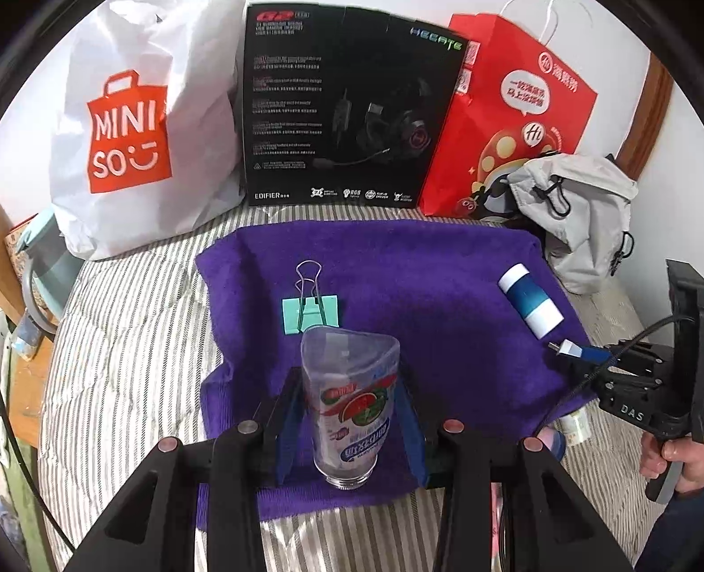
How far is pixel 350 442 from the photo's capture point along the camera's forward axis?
0.094 meters

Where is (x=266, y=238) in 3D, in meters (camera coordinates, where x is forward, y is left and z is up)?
(0.223, 0.073, 0.041)

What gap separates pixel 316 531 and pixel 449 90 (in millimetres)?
391

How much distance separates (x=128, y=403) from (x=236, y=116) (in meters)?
0.273

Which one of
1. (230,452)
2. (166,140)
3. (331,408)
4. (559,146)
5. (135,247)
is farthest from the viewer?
(559,146)

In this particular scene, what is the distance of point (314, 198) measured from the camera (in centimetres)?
30.7

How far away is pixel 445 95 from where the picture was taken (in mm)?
223

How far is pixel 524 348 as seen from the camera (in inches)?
8.75

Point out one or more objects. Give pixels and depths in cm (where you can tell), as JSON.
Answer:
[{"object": "clear plastic bottle", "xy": [349, 397]}, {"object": "blue-and-white cylinder", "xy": [530, 300], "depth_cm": 22.6}, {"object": "teal binder clip", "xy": [310, 313], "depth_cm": 19.9}, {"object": "purple towel", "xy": [443, 272], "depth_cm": 26.6}]

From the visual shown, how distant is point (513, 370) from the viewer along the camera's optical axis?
206 mm

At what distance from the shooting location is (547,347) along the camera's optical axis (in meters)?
0.225

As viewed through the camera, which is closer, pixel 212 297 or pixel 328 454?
pixel 328 454

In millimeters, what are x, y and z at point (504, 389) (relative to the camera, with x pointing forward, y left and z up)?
(193, -129, -85)

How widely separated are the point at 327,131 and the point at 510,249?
24.6 cm

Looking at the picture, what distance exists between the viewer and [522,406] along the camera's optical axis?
7.25 inches

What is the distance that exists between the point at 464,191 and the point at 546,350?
0.207 metres

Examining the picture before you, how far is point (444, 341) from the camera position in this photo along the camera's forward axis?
0.708 feet

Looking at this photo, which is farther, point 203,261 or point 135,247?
point 135,247
